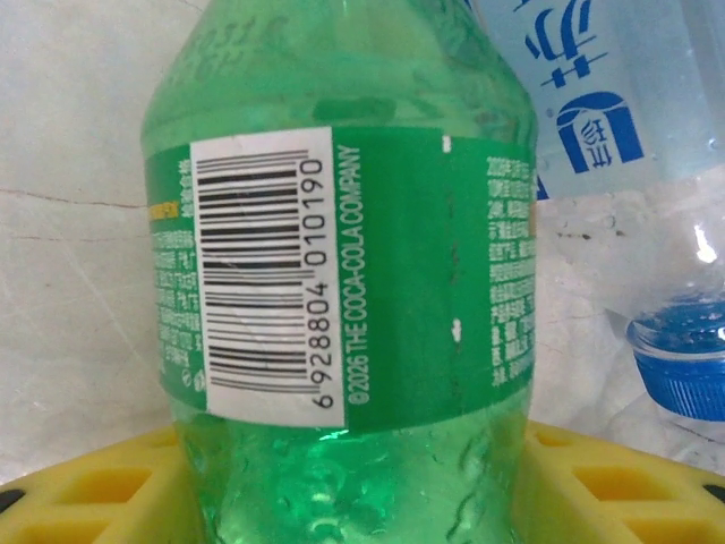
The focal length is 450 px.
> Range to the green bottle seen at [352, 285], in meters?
Roughly 0.054 m.
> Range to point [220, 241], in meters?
Roughly 0.058 m.
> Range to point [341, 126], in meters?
Roughly 0.053 m.
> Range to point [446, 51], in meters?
Roughly 0.062 m.
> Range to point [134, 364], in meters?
Roughly 0.096 m.
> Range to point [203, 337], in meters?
Roughly 0.061 m.
